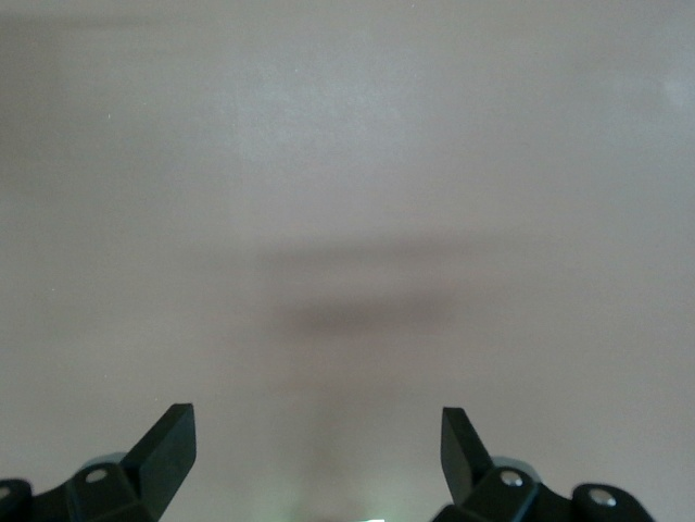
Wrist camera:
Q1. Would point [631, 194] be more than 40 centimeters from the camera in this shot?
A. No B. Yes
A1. B.

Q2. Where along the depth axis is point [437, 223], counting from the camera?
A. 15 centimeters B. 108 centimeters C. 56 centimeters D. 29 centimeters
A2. C.

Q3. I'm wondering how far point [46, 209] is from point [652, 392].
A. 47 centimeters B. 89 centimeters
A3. B.

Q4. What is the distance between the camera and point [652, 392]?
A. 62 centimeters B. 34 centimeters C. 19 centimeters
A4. A.

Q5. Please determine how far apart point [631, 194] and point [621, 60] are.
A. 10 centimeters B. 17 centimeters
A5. B.

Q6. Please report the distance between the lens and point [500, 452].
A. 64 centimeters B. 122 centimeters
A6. A.

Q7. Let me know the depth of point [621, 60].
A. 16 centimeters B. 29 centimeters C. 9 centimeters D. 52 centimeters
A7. D.

